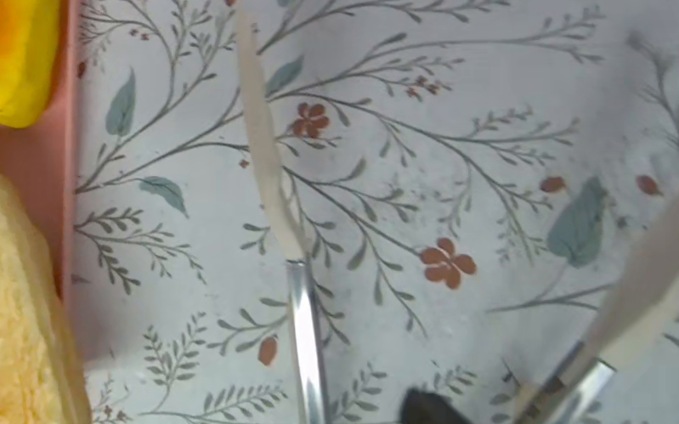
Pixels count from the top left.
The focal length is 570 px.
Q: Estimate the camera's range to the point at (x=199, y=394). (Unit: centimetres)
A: Looks like 25.7 centimetres.
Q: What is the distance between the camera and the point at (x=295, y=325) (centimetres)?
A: That's 24.8 centimetres.
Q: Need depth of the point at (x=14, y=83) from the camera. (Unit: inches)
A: Somewhere near 8.7 inches.
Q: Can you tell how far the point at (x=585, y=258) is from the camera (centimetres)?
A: 26.1 centimetres.
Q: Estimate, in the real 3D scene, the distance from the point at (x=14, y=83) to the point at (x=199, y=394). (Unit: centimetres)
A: They're about 15.2 centimetres apart.
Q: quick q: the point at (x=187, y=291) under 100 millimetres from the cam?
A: Nope
